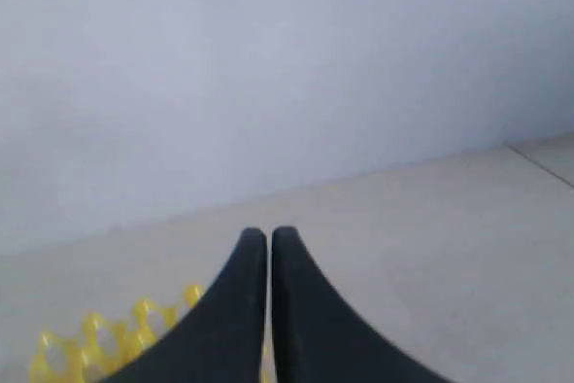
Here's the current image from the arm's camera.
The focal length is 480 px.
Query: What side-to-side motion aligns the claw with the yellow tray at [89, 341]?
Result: 16.7 cm left
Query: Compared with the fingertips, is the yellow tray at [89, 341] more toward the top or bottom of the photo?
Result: bottom
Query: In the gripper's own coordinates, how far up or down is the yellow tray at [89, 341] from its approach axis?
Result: 26.7 cm down
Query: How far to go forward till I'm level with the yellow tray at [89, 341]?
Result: approximately 25.4 cm
